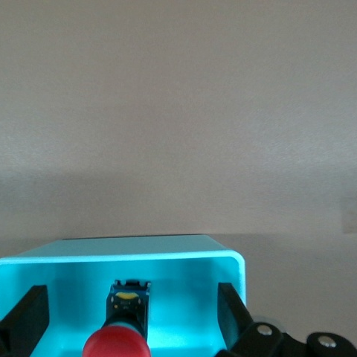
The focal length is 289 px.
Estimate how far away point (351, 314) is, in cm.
23.0
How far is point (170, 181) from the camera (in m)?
0.23
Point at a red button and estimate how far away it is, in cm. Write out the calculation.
Position in the image: (118, 346)
Edges: (87, 341), (145, 341)
Span in pixels = 145 − 87 = 58 px
True span ≈ 3.2 cm
Distance from the camera = focal length × true span ÷ span in pixels = 289 × 3.2 ÷ 58 = 15.9 cm
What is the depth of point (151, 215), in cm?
23.1
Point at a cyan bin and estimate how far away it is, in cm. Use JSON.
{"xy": [117, 257], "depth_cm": 16.6}
